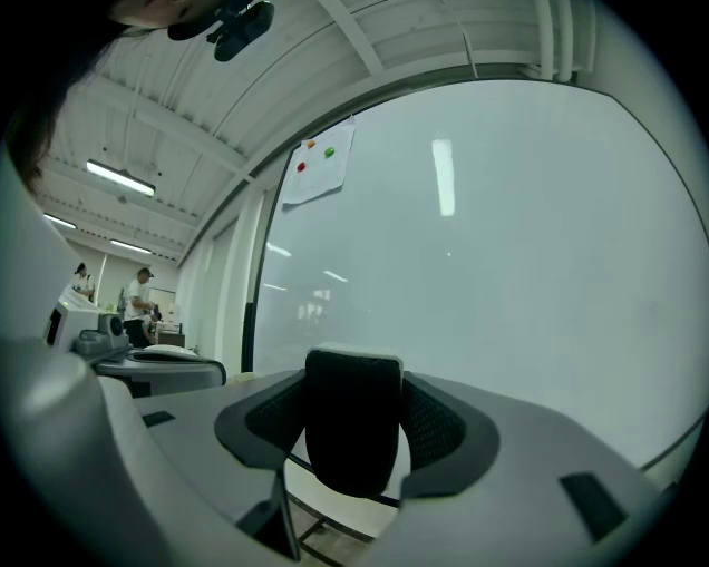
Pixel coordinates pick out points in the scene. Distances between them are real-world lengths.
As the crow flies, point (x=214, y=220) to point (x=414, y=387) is 3454 mm.
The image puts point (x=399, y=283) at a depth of 216 mm.
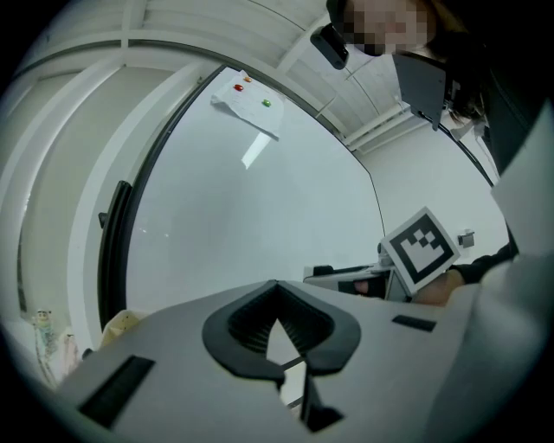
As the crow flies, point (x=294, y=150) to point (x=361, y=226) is 437 mm.
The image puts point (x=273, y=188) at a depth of 275 mm.
